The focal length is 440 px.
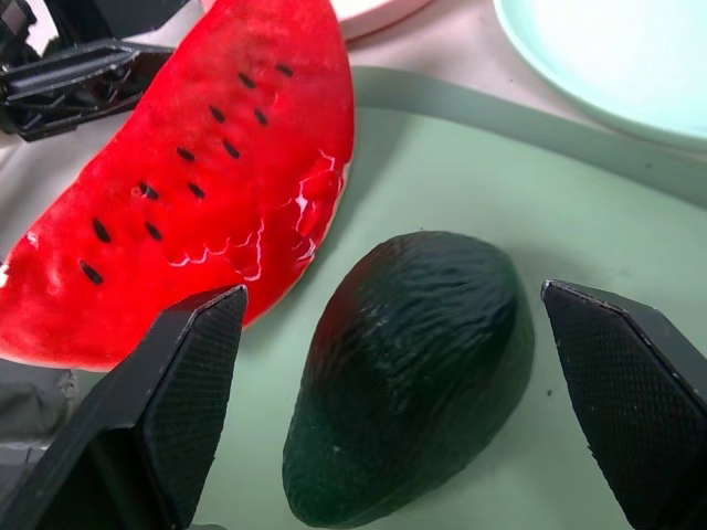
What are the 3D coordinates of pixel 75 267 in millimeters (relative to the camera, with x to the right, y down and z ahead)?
(-86, 1, 136)

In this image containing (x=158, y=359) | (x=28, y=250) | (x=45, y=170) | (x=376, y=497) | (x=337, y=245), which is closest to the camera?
(x=158, y=359)

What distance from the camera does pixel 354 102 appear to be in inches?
6.95

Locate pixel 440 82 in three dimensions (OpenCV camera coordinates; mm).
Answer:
(41, -81, 192)

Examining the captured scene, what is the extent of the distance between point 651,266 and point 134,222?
16.6 centimetres

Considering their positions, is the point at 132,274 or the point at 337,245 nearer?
the point at 132,274

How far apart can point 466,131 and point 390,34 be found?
7.5 cm

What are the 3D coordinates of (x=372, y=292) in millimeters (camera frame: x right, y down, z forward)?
(6, 7, 109)

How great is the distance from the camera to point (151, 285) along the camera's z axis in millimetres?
148

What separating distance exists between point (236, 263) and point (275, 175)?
1.42 inches

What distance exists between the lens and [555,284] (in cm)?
9.6

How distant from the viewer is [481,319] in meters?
0.101

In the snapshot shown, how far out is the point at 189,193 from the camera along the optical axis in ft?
0.488

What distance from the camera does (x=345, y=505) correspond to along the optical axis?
103mm

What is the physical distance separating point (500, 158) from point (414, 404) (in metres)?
0.111

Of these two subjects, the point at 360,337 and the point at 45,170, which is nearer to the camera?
the point at 360,337

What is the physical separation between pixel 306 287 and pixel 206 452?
104 millimetres

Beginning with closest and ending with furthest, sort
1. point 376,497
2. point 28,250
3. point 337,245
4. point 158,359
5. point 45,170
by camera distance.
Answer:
1. point 158,359
2. point 376,497
3. point 28,250
4. point 337,245
5. point 45,170

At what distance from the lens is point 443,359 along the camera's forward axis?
0.097m

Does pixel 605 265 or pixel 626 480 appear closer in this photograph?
pixel 626 480

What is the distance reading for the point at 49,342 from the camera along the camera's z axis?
135 mm

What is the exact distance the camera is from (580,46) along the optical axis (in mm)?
173

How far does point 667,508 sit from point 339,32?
171 millimetres
